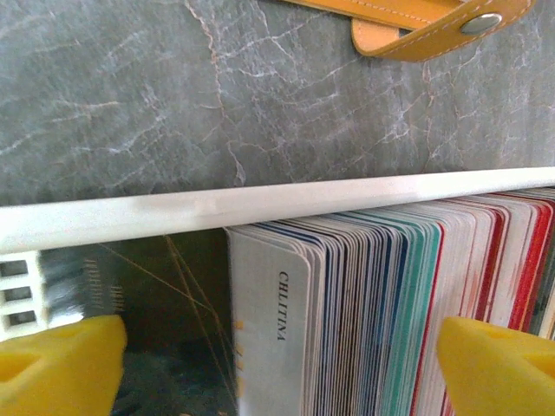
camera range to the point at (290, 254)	6.9 cm
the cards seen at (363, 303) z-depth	8.2 cm
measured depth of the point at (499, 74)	16.3 cm
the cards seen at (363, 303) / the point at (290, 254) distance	2.7 cm
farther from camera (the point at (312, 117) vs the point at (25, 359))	The point at (312, 117)
